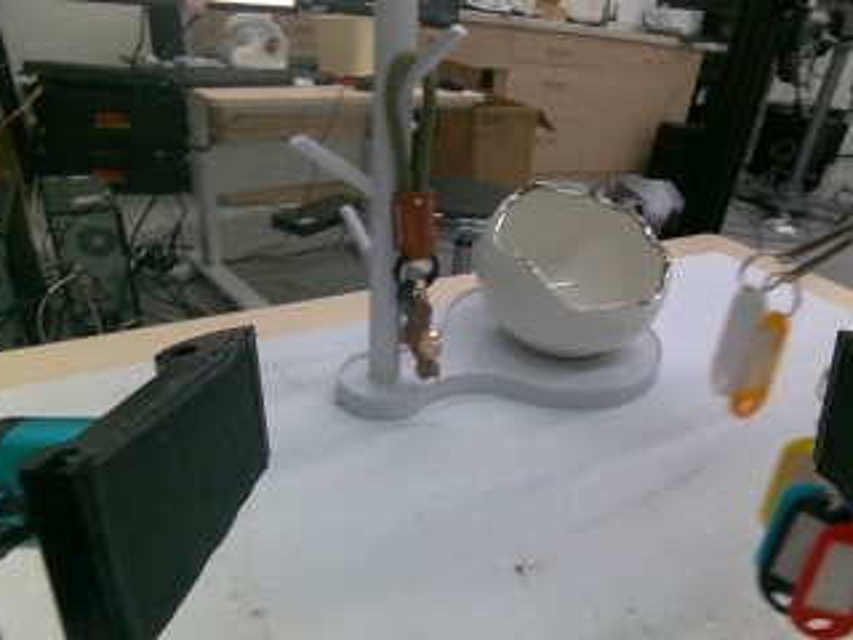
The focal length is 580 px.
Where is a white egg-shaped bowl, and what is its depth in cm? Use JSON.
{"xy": [571, 260], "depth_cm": 46.2}
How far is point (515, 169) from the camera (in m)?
2.383
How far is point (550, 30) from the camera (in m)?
2.758
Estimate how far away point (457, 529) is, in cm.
28.5
